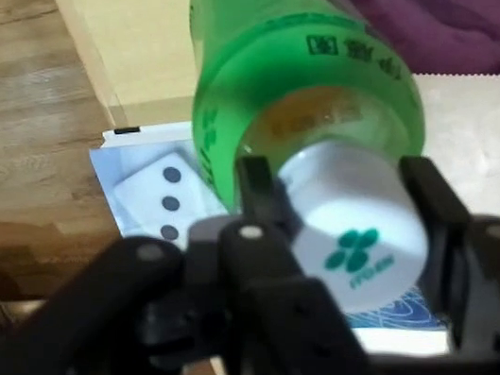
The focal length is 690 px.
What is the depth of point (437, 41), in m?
0.450
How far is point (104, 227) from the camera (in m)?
1.806
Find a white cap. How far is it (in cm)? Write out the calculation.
Position in the image: (363, 239)
Edges: (311, 145), (391, 301)
Size in the image = √((391 - 311)² + (301 - 145)²) = 175 px
True size ≈ 3.7 cm
Depth = focal length × true size / size in the image = 690 × 3.7 / 175 = 14.6 cm
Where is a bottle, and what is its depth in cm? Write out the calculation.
Position in the image: (304, 99)
Edges: (193, 127), (422, 121)
Size in the image = √((422 - 193)² + (127 - 121)²) = 229 px
True size ≈ 6.2 cm
Depth = focal length × true size / size in the image = 690 × 6.2 / 229 = 18.7 cm
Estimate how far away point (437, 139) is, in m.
0.494
